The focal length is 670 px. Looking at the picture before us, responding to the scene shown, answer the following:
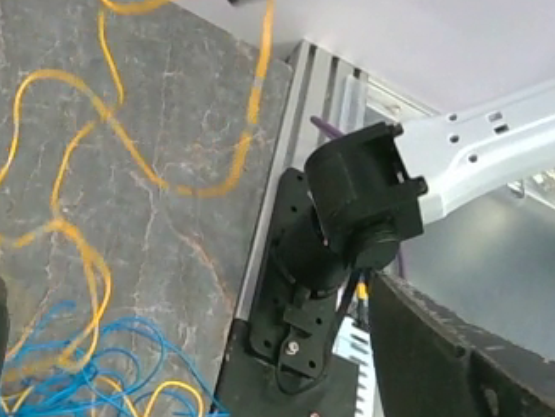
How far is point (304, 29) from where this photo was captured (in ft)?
2.52

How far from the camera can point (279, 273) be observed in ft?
1.80

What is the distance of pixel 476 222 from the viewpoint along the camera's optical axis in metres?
0.74

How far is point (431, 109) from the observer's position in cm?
83.1

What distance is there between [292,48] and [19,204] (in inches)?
16.13

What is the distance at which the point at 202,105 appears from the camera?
2.072ft

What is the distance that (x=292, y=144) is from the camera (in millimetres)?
663

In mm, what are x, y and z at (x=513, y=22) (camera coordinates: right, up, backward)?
(249, 199, -743)

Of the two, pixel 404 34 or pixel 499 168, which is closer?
pixel 499 168

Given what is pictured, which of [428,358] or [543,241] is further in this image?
[543,241]

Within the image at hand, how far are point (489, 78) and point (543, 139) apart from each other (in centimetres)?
37.1

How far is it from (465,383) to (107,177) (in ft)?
1.52

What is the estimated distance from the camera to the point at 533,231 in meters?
0.78

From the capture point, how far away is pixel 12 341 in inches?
16.45

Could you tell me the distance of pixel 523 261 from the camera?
0.74 m

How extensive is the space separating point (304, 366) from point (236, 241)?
0.12 m

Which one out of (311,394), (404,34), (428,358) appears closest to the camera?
(428,358)

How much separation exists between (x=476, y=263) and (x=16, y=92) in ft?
1.55

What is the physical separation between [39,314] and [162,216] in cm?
13.7

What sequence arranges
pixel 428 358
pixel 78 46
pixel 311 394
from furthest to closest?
pixel 78 46
pixel 311 394
pixel 428 358

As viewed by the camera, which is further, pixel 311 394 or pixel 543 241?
pixel 543 241

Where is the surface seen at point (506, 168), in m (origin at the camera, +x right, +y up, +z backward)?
(0.149, 0.026, -0.458)

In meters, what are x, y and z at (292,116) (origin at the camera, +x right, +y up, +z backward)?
(0.014, 0.095, -0.689)
